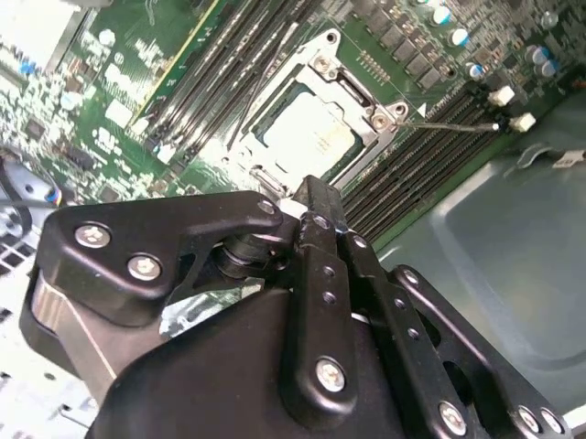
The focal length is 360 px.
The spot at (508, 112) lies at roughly 195 mm from the camera.
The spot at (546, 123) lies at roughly 206 mm from the camera.
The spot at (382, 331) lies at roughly 89 mm from the camera.
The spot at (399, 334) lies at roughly 84 mm from the camera.
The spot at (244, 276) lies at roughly 113 mm from the camera.
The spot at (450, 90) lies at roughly 206 mm from the camera.
